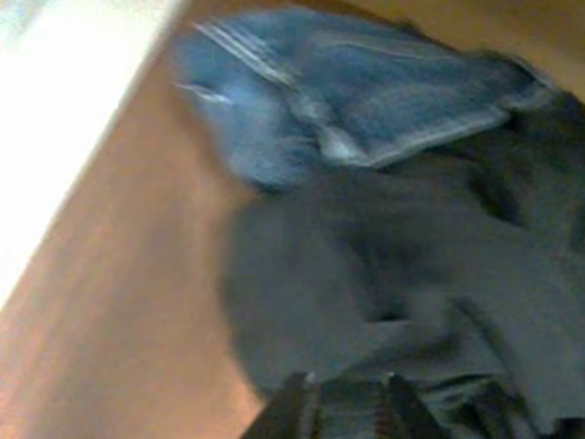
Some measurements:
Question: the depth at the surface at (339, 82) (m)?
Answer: 0.281 metres

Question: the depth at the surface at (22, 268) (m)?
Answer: 0.618 metres

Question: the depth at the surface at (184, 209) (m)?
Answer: 0.525 metres

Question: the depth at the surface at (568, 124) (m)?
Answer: 0.287 metres

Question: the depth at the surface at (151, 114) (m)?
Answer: 0.575 metres

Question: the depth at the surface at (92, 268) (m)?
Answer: 0.566 metres

